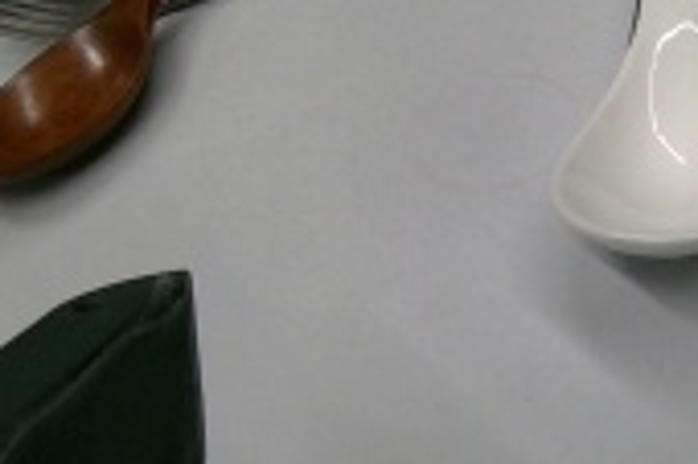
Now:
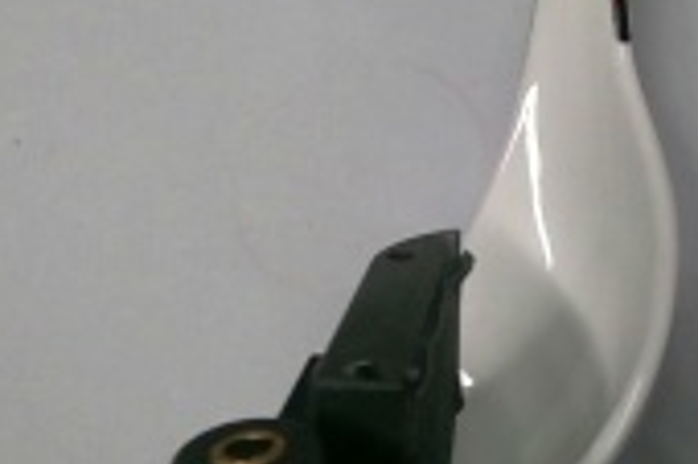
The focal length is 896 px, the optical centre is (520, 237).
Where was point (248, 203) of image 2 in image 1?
[425, 150]
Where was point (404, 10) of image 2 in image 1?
[518, 48]
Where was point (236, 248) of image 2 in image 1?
[419, 173]
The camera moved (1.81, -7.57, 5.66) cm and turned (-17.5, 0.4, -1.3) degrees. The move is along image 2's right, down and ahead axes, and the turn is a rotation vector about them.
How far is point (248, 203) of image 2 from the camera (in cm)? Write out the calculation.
In image 1: (425, 150)
Lens distortion: small
Corrected for the turn = (425, 150) rotated by (17.5, -0.4, 1.3) degrees = (416, -147)
Shift in y = -147 - 203 = -350 px
Pixels from centre = -147 - 237 = -384 px
Depth = (focal length * move down - pixels from centre * move ahead) / shift = (896 * (-7.57) - (-384) * 5.66) / (-350) = (-6782.72 - (-2173.44)) / (-350) = -4609.28 / (-350) = 13.2 cm
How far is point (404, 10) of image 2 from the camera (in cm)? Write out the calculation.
In image 1: (518, 48)
Lens distortion: small
Corrected for the turn = (518, 48) rotated by (17.5, -0.4, 1.3) degrees = (519, -268)
Shift in y = -268 - 10 = -278 px
Pixels from centre = -268 - 237 = -505 px
Depth = (focal length * move down - pixels from centre * move ahead) / shift = (896 * (-7.57) - (-505) * 5.66) / (-278) = (-6782.72 - (-2858.3)) / (-278) = -3924.42 / (-278) = 14.1 cm
